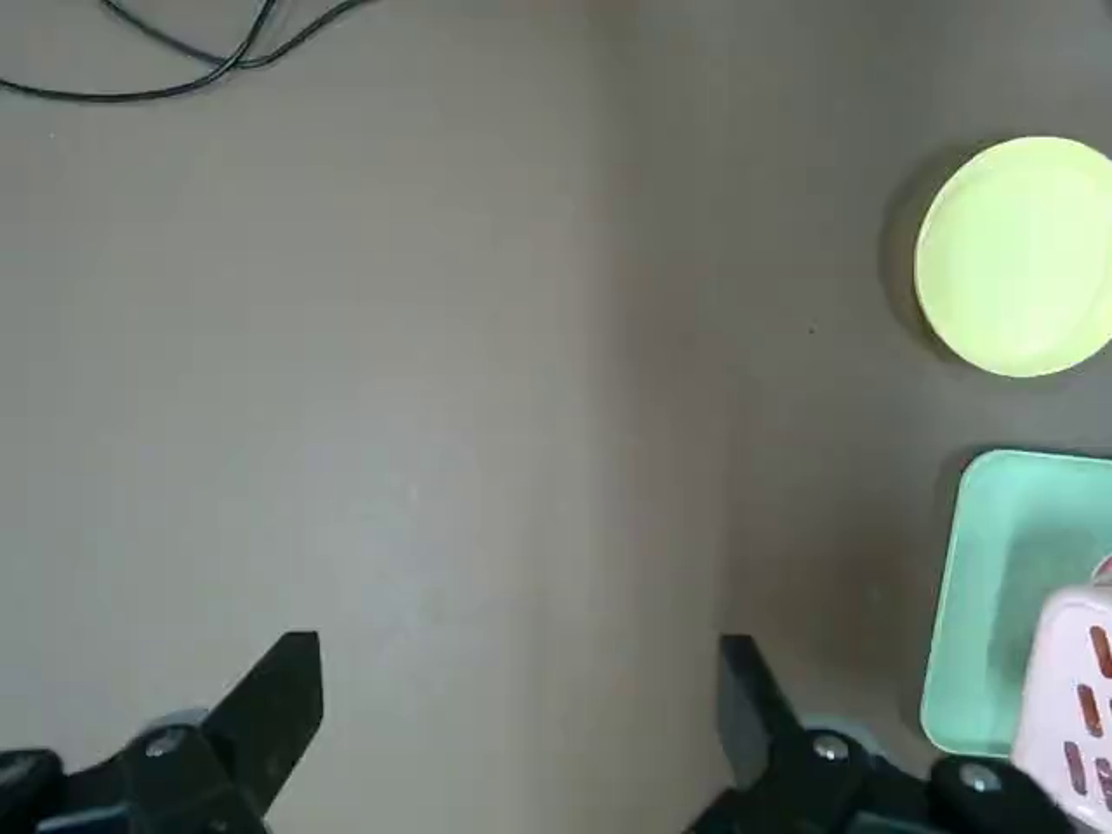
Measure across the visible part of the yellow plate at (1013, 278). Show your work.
Real size ≈ 18.4 cm
Edge pixels: (1013, 139), (1013, 376)
Size in pixels = 376 - 139 = 237 px
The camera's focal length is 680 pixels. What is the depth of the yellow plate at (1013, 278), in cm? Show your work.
Depth = focal length · real size / size in pixels = 680 · 18.4 / 237 = 52.8 cm
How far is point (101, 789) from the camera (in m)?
0.094
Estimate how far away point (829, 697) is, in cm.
57.9
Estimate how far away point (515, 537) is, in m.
0.560
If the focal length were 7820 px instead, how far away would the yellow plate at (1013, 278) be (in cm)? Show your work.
Depth = focal length · real size / size in pixels = 7820 · 18.4 / 237 = 607.1 cm
